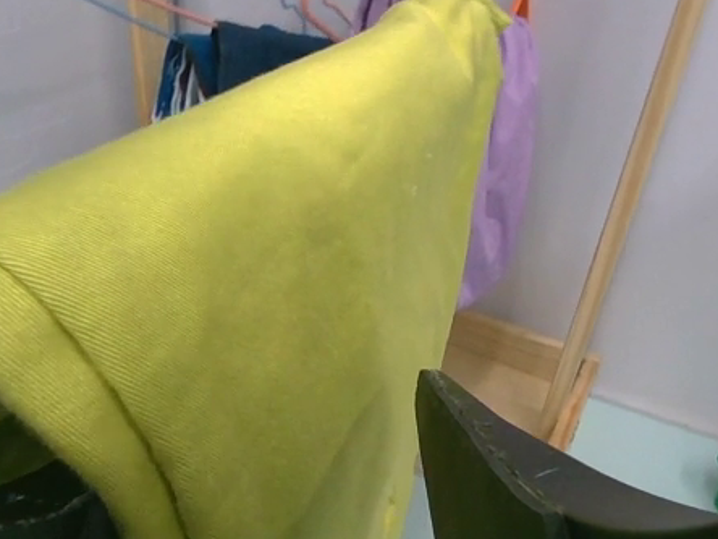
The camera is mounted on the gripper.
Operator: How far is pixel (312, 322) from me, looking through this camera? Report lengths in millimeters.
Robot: 139 millimeters.
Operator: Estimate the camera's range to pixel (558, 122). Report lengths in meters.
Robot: 0.679 meters.
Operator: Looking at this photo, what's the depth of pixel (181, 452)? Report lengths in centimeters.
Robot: 9.6 centimeters.
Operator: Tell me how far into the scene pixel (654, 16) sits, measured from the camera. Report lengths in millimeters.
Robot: 610 millimeters.
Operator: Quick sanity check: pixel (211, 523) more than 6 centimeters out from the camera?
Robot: Yes.
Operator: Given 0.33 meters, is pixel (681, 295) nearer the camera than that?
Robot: No.
